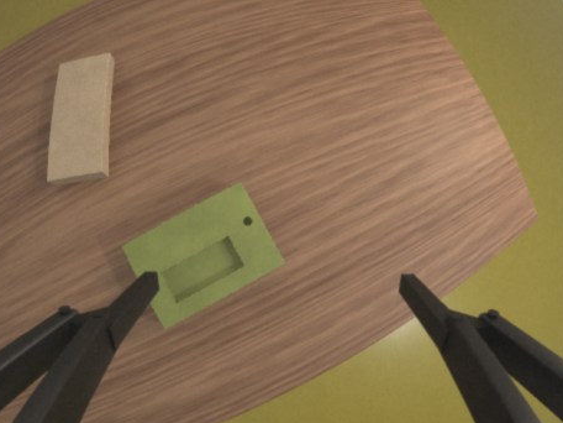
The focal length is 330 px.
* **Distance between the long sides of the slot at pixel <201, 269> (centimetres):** 3.4cm
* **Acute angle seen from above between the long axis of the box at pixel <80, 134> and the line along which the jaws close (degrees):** 82 degrees
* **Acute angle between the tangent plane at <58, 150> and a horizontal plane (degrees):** 0 degrees
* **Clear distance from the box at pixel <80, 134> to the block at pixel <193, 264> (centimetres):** 8.3cm
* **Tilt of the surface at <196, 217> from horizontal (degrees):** 0 degrees
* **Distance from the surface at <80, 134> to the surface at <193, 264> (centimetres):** 19.7cm
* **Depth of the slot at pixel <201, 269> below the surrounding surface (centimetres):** 0.7cm
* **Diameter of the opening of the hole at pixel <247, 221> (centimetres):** 0.9cm
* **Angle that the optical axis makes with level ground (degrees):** 77 degrees
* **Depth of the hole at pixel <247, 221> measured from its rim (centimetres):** 0.7cm
